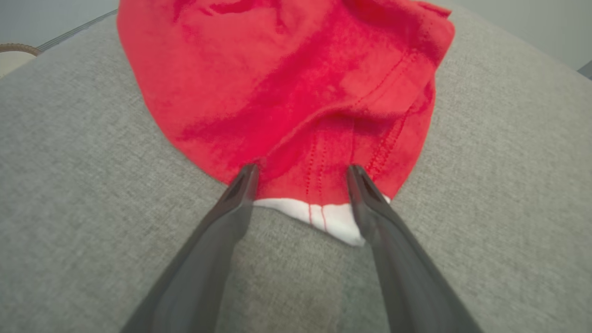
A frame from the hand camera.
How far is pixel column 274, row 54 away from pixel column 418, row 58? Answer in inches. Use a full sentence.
Measured in 3D, the distance from pixel column 274, row 54 to pixel column 418, row 58 is 2.8 inches.
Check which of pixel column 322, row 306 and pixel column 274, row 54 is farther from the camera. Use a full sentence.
Of pixel column 322, row 306 and pixel column 274, row 54, the one with the larger depth is pixel column 274, row 54.
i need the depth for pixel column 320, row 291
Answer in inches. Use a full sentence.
In camera coordinates, pixel column 320, row 291 has a depth of 3.1 inches.
